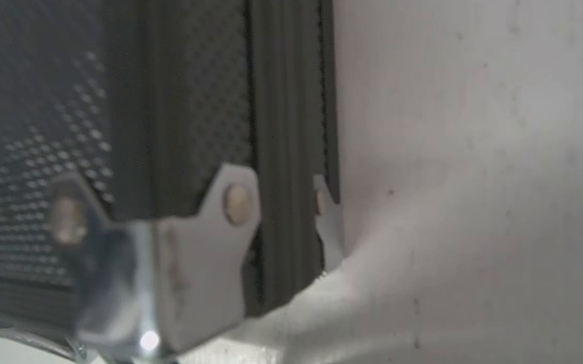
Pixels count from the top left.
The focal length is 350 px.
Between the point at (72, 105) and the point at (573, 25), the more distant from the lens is the point at (573, 25).
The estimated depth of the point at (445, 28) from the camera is 8 centimetres.
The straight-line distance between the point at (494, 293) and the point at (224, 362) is 8 centimetres.
